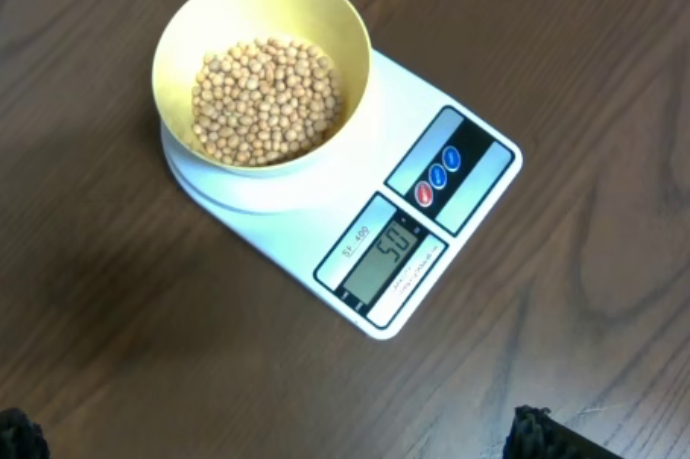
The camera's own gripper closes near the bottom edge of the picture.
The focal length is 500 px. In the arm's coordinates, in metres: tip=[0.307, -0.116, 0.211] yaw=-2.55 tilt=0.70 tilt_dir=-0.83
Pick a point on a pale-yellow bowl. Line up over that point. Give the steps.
Pale-yellow bowl: at (218, 20)
Spot straight below the gripper: (318, 407)
Error right in the image ~ -0.053 m
Error up in the image ~ 0.222 m
Image right, in the arm's axes = (cos(yaw), sin(yaw)) = (cos(-2.55), sin(-2.55)) = (-0.830, -0.558)
Image up, in the arm's axes = (-sin(yaw), cos(yaw)) = (0.558, -0.830)
Move = error right * image right + error up * image up = -0.053 * (-0.830, -0.558) + 0.222 * (0.558, -0.830) = (0.168, -0.155) m
Goal = tip + move = (0.307, -0.116) + (0.168, -0.155) = (0.475, -0.271) m
Length of the move = sqrt(0.168**2 + (-0.155)**2) = 0.229 m
Lined up before the move (within 0.02 m)? 0.229 >= 0.02, so no
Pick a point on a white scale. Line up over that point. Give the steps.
White scale: at (362, 222)
Spot straight below the gripper: (318, 407)
Error right in the image ~ 0.030 m
Error up in the image ~ 0.110 m
Image right, in the arm's axes = (cos(yaw), sin(yaw)) = (cos(-2.55), sin(-2.55)) = (-0.830, -0.558)
Image up, in the arm's axes = (-sin(yaw), cos(yaw)) = (0.558, -0.830)
Move = error right * image right + error up * image up = 0.030 * (-0.830, -0.558) + 0.110 * (0.558, -0.830) = (0.036, -0.108) m
Goal = tip + move = (0.307, -0.116) + (0.036, -0.108) = (0.343, -0.224) m
Length of the move = sqrt(0.036**2 + (-0.108)**2) = 0.114 m
Lined up before the move (within 0.02 m)? 0.114 >= 0.02, so no
